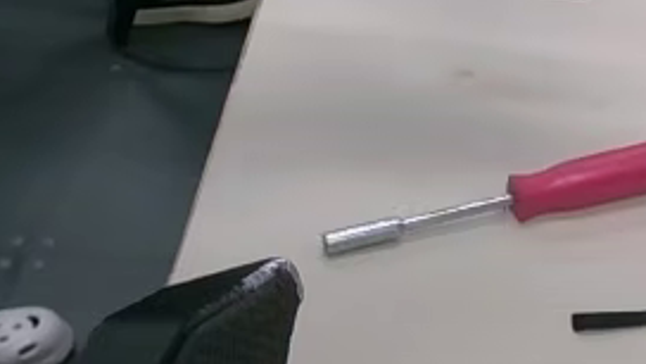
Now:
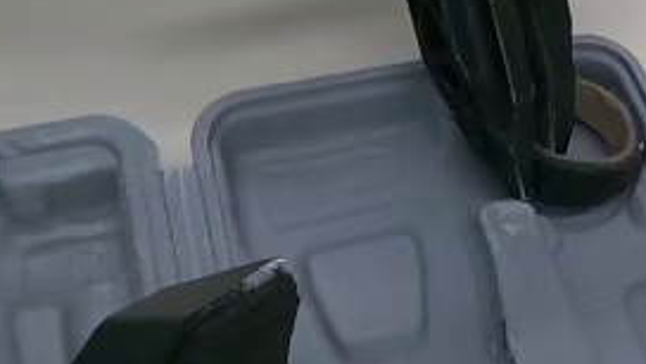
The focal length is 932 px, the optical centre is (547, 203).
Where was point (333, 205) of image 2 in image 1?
out of view
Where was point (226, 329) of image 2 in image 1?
on the gripper
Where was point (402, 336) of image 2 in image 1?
out of view
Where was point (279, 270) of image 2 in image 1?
on the gripper
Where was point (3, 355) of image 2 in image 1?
out of view
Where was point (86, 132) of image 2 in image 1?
out of view
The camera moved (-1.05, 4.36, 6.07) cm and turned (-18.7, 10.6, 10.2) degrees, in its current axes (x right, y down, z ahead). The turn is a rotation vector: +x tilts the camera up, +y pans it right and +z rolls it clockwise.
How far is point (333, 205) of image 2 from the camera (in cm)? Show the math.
In image 1: out of view, so can't triangulate
Estimated depth ≈ 23.2 cm
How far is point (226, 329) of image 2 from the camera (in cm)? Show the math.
In image 1: it moves with the camera, so can't triangulate
Estimated depth ≈ 8.2 cm
